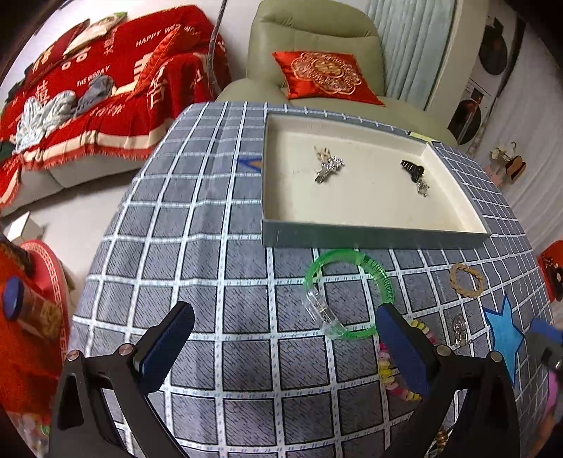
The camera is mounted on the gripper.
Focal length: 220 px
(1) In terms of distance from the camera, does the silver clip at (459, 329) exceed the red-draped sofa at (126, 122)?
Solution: No
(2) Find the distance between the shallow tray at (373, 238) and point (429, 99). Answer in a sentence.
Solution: distance from the shallow tray at (373, 238) to point (429, 99) is roughly 130.2 cm
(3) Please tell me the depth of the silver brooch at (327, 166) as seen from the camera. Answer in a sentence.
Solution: The camera is separated from the silver brooch at (327, 166) by 25.3 cm.
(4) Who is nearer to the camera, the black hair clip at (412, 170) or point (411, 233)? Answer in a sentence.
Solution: Looking at the black hair clip at (412, 170) and point (411, 233), the camera sits closer to point (411, 233).
